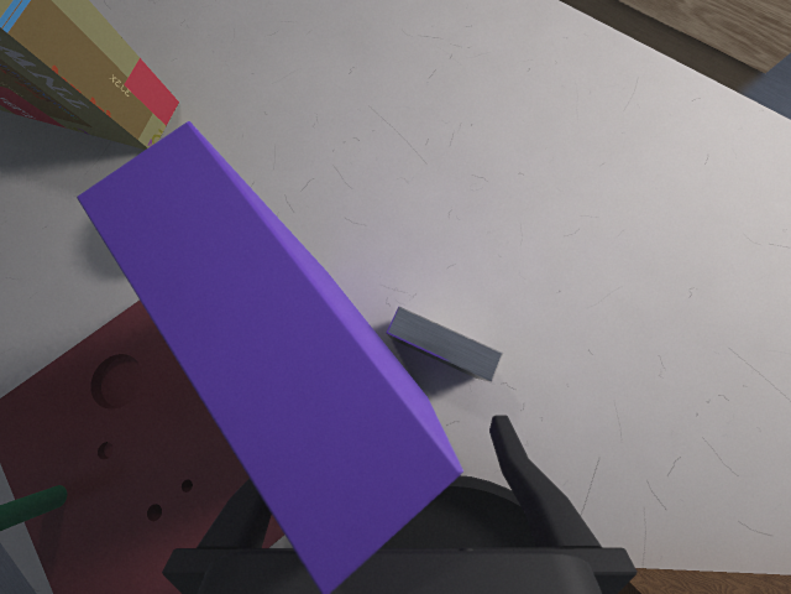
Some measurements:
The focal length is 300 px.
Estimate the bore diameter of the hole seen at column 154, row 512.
0.01 metres
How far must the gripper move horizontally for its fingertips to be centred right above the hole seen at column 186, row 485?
0.13 metres
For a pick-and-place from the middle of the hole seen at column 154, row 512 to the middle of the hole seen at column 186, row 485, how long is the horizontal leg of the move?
0.02 metres
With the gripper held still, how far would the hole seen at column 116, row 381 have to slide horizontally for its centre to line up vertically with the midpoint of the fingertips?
0.18 metres
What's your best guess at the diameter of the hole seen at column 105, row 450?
0.01 metres
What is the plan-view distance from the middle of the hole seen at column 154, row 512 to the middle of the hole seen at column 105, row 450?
0.05 metres
